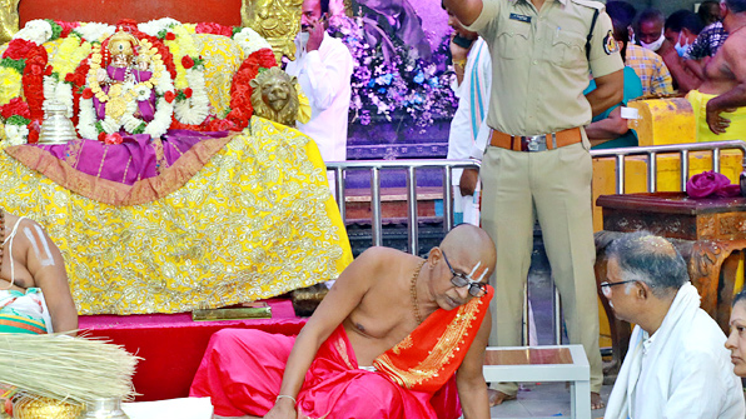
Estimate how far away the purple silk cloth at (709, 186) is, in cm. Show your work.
Opposite edges: (685, 185), (737, 183)
True size ≈ 28.2 cm
Apparent size = √((737 − 685)² + (185 − 183)²) = 52 px
Focal length ≈ 1330 px
Distance = focal length × true size ÷ apparent size = 1330 × 28.2 ÷ 52 = 721.3 cm
